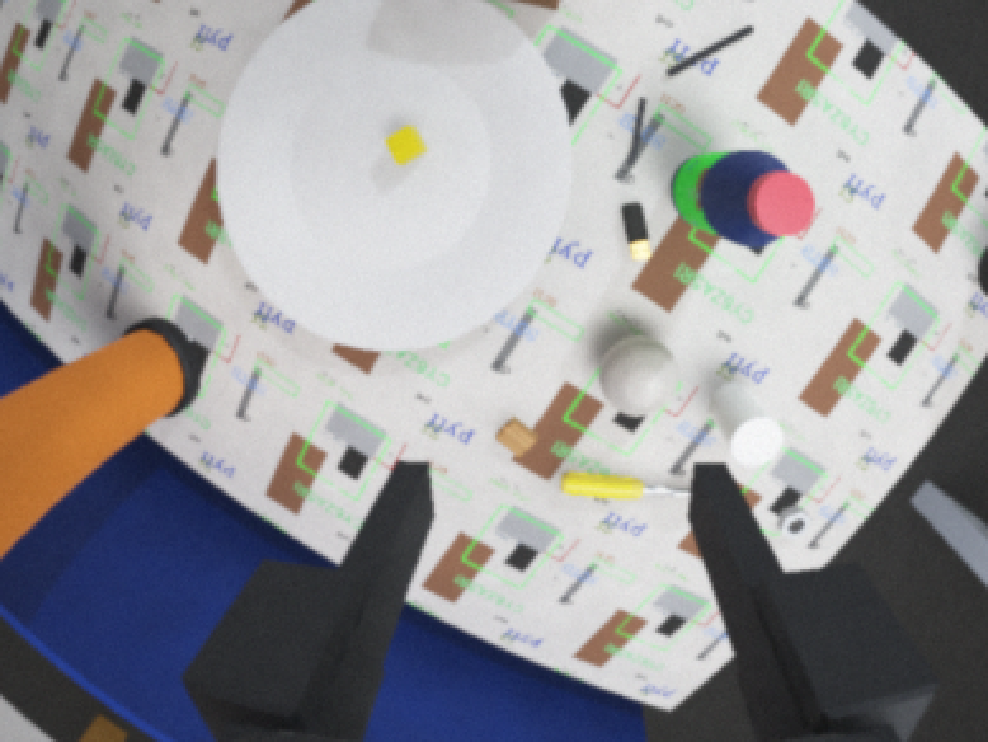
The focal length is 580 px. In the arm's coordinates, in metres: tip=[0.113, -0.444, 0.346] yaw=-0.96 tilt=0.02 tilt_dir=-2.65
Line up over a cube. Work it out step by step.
Cube: pixel (405, 146)
Where the gripper would land: (563, 275)
Error right in the picture ≈ -0.108 m
Error up in the picture ≈ 0.094 m
Picture right, in the arm's axes = (cos(yaw), sin(yaw)) = (cos(-0.96), sin(-0.96)) = (0.574, -0.819)
Picture up, in the arm's axes = (-sin(yaw), cos(yaw)) = (0.819, 0.574)
Move = error right · picture right + error up · picture up = -0.108 · (0.574, -0.819) + 0.094 · (0.819, 0.574) = (0.015, 0.142) m
Target = tip + move = (0.113, -0.444) + (0.015, 0.142) = (0.128, -0.302) m
Length of the move = √(0.015² + 0.142²) = 0.143 m
Lined up before the move (within 0.02 m)? 0.143 ≥ 0.02, so no
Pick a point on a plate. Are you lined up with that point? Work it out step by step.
Plate: pixel (372, 214)
Where the gripper would land: (563, 275)
Error right in the picture ≈ -0.139 m
Error up in the picture ≈ 0.045 m
Picture right, in the arm's axes = (cos(yaw), sin(yaw)) = (cos(-0.96), sin(-0.96)) = (0.574, -0.819)
Picture up, in the arm's axes = (-sin(yaw), cos(yaw)) = (0.819, 0.574)
Move = error right · picture right + error up · picture up = -0.139 · (0.574, -0.819) + 0.045 · (0.819, 0.574) = (-0.043, 0.140) m
Target = tip + move = (0.113, -0.444) + (-0.043, 0.140) = (0.070, -0.304) m
Length of the move = √((-0.043)² + 0.140²) = 0.146 m
Lined up (within 0.02 m)? 0.146 ≥ 0.02, so no
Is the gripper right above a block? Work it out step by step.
Block: pixel (516, 435)
Where the gripper would land: (563, 275)
Error right in the picture ≈ -0.034 m
Error up in the picture ≈ -0.122 m
Picture right, in the arm's axes = (cos(yaw), sin(yaw)) = (cos(-0.96), sin(-0.96)) = (0.574, -0.819)
Picture up, in the arm's axes = (-sin(yaw), cos(yaw)) = (0.819, 0.574)
Move = error right · picture right + error up · picture up = -0.034 · (0.574, -0.819) + (-0.122) · (0.819, 0.574) = (-0.119, -0.042) m
Target = tip + move = (0.113, -0.444) + (-0.119, -0.042) = (-0.006, -0.486) m
Length of the move = √((-0.119)² + (-0.042)²) = 0.126 m
Lined up (within 0.02 m)? 0.126 ≥ 0.02, so no
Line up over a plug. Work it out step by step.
Plug: pixel (636, 229)
Where the gripper would land: (563, 275)
Error right in the picture ≈ 0.050 m
Error up in the picture ≈ 0.035 m
Picture right, in the arm's axes = (cos(yaw), sin(yaw)) = (cos(-0.96), sin(-0.96)) = (0.574, -0.819)
Picture up, in the arm's axes = (-sin(yaw), cos(yaw)) = (0.819, 0.574)
Move = error right · picture right + error up · picture up = 0.050 · (0.574, -0.819) + 0.035 · (0.819, 0.574) = (0.057, -0.021) m
Target = tip + move = (0.113, -0.444) + (0.057, -0.021) = (0.170, -0.465) m
Length of the move = √(0.057² + (-0.021)²) = 0.061 m
Lined up before the move (within 0.02 m)? 0.061 ≥ 0.02, so no
